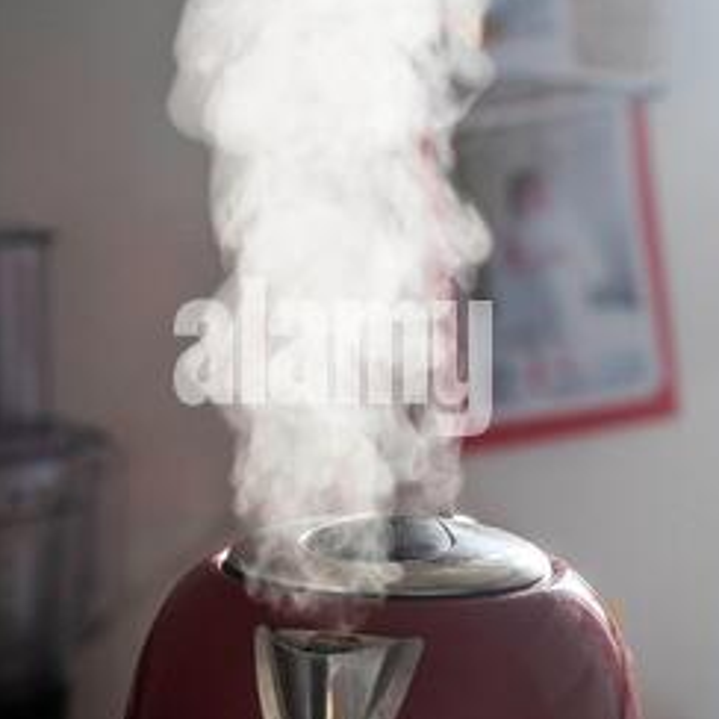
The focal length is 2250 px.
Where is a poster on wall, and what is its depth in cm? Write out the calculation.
Position in the image: (570, 266)
Edges: (558, 95), (581, 431)
Apparent size = √((581 − 558)² + (431 − 95)²) = 337 px
Actual size ≈ 18.8 cm
Depth = focal length × actual size ÷ apparent size = 2250 × 18.8 ÷ 337 = 125.5 cm
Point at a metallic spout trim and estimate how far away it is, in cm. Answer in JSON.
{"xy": [328, 711], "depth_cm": 71.1}
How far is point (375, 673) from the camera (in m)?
0.713
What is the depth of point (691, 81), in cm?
124.0
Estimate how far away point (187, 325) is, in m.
1.238
